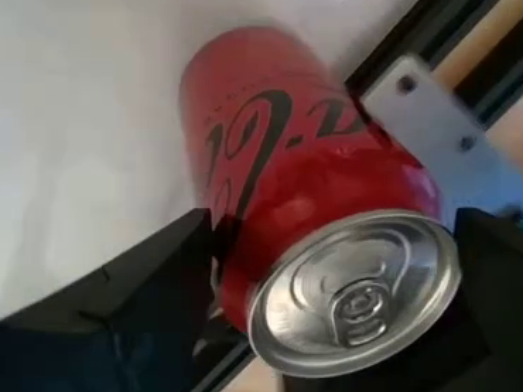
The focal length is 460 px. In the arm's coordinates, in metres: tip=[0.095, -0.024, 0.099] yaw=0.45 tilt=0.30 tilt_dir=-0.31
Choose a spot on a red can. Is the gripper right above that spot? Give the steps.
Red can: at (294, 187)
Going straight down, the gripper lands at: (262, 64)
Gap right in the picture: about -0.011 m (as if seen from straight overhead; perspective puts the point's pixel right of the landing spot)
Gap up in the picture: about 0.017 m (as if seen from straight overhead; perspective puts the point's pixel below the landing spot)
Picture right, in the arm's axes = (cos(yaw), sin(yaw)) = (cos(0.45), sin(0.45)) = (0.900, 0.435)
Picture up, in the arm's axes = (-sin(yaw), cos(yaw)) = (-0.435, 0.900)
Move = gap right * picture right + gap up * picture up = -0.011 * (0.900, 0.435) + 0.017 * (-0.435, 0.900) = (-0.017, 0.011) m
Target = tip + move = (0.095, -0.024) + (-0.017, 0.011) = (0.078, -0.013) m
Distance to move = sqrt((-0.017)^2 + 0.011^2) = 0.02025 m
Lined up (within 0.02 m)? 0.02025 >= 0.02, so no
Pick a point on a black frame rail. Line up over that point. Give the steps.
Black frame rail: at (441, 20)
Going straight down, the gripper lands at: (262, 64)
Gap right in the picture: about 0.081 m
Gap up in the picture: about 0.018 m
Picture right, in the arm's axes = (cos(yaw), sin(yaw)) = (cos(0.45), sin(0.45)) = (0.900, 0.435)
Picture up, in the arm's axes = (-sin(yaw), cos(yaw)) = (-0.435, 0.900)
Move = gap right * picture right + gap up * picture up = 0.081 * (0.900, 0.435) + 0.018 * (-0.435, 0.900) = (0.065, 0.051) m
Target = tip + move = (0.095, -0.024) + (0.065, 0.051) = (0.160, 0.027) m
Distance to move = sqrt(0.065^2 + 0.051^2) = 0.083 m
Lined up to begin with (within 0.02 m)? 0.083 >= 0.02, so no
